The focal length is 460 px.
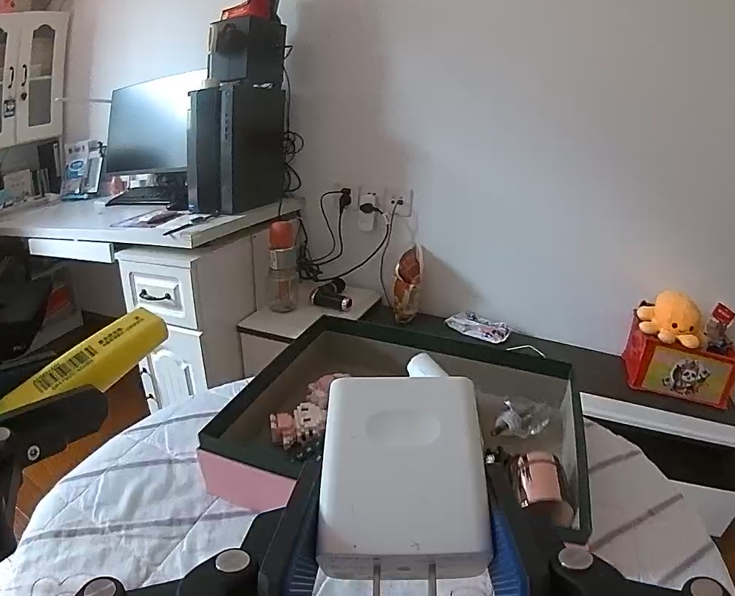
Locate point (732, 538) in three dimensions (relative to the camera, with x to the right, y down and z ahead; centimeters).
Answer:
(116.5, 72.6, 95.0)

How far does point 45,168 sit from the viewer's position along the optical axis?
188.3 centimetres

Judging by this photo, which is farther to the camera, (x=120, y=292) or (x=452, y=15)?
(x=120, y=292)

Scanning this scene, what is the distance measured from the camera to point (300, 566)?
0.245ft

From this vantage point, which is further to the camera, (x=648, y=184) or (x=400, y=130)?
(x=400, y=130)

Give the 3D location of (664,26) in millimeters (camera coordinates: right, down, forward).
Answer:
(802, -812, 918)

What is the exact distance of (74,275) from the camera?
2108 millimetres

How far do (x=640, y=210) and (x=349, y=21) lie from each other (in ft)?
3.396

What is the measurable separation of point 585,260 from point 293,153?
97.0 cm

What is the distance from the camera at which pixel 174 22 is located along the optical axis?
1466mm

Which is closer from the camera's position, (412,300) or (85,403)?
(85,403)

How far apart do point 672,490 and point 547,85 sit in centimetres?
113.0

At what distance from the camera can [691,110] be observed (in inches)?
38.06

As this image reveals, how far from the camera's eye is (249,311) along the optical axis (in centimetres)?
130.1

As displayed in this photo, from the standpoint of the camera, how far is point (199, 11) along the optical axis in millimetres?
1418

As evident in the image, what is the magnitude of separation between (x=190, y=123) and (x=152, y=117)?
0.427m

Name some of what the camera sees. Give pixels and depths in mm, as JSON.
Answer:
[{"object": "white wall charger", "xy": [402, 476], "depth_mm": 97}]

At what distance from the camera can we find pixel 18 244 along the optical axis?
5.207ft
